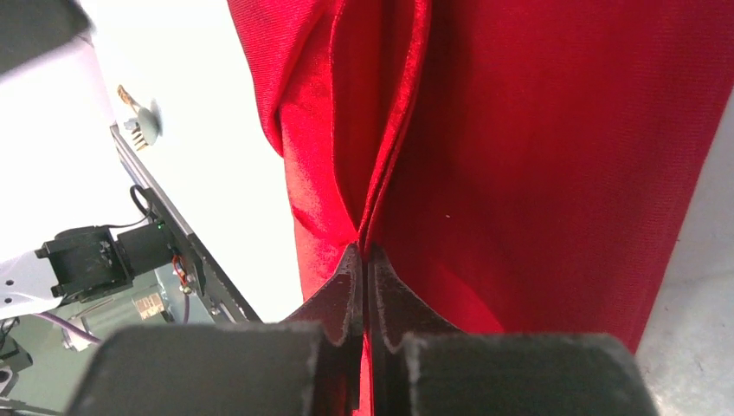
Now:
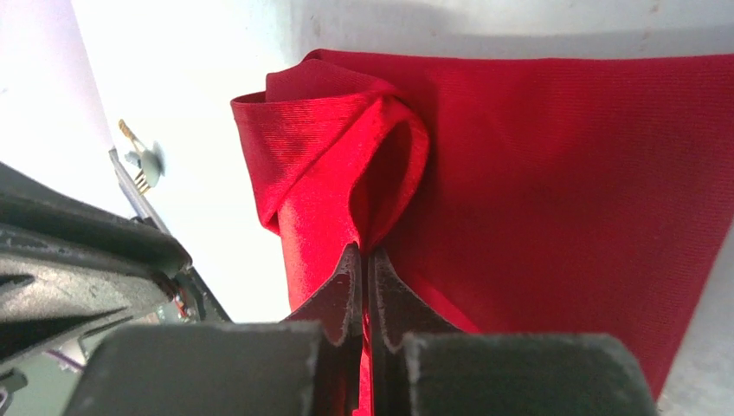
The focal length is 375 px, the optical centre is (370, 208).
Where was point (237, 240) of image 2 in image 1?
[233, 184]
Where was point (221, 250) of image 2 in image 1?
[217, 202]
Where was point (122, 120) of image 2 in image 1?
[121, 86]
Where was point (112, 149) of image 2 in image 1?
[113, 124]
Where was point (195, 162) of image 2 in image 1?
[190, 108]
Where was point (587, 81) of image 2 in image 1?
out of view
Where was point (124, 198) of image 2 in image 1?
[126, 175]
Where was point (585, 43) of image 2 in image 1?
out of view
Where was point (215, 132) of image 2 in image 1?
[208, 65]
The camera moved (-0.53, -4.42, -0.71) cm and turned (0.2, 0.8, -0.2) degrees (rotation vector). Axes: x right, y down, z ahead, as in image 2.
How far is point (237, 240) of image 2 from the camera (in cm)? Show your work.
Same point in image 1: (233, 184)
Lens distortion: small
With the camera's turn undone = (233, 184) rotated by (-0.2, -0.8, 0.2) degrees = (227, 185)
Shift in y = 185 - 240 = -55 px
Pixels from centre = 185 - 208 = -23 px
Depth = (focal length * move down - pixels from centre * move ahead) / shift = (375 * (-4.42) - (-23) * (-0.71)) / (-55) = (-1657.5 - 16.33) / (-55) = -1673.83 / (-55) = 30.4 cm
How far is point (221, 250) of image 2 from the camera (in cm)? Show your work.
Same point in image 1: (217, 202)
Lens distortion: small
With the camera's turn undone = (217, 202) rotated by (-0.2, -0.8, 0.2) degrees = (211, 203)
Shift in y = 203 - 250 = -47 px
Pixels from centre = 203 - 208 = -5 px
Depth = (focal length * move down - pixels from centre * move ahead) / shift = (375 * (-4.42) - (-5) * (-0.71)) / (-47) = (-1657.5 - 3.55) / (-47) = -1661.05 / (-47) = 35.3 cm
